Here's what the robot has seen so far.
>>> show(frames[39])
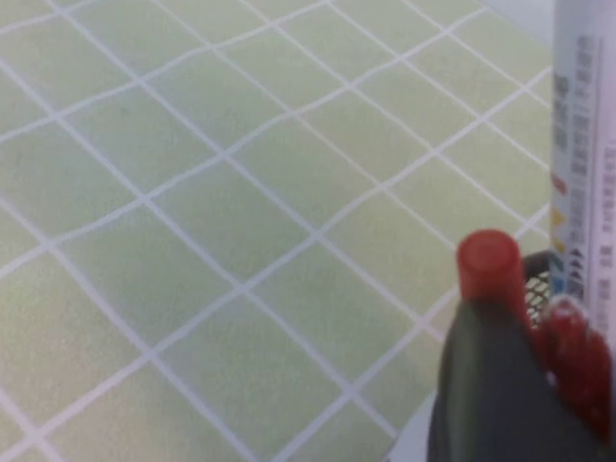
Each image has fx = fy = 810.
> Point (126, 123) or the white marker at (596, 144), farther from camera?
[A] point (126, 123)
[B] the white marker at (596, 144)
A
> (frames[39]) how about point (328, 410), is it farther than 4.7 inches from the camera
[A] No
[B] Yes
B
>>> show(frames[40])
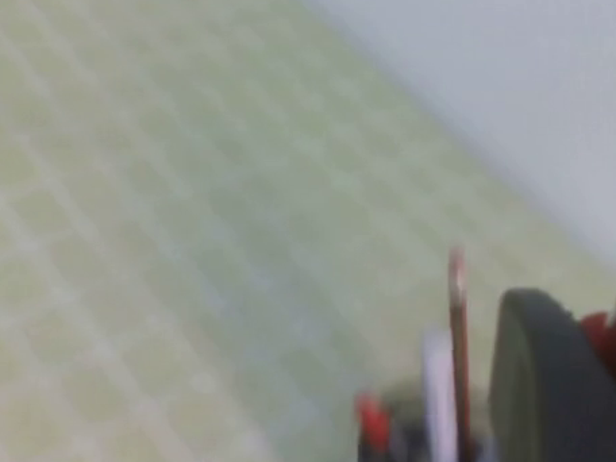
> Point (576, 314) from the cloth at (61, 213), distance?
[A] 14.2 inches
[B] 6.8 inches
A
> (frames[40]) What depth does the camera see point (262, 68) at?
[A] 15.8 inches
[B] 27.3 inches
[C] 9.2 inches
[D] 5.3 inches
B
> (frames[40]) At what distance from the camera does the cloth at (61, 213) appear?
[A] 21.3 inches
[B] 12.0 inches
A
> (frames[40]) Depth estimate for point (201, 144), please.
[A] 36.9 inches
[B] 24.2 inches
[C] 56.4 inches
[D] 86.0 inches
B
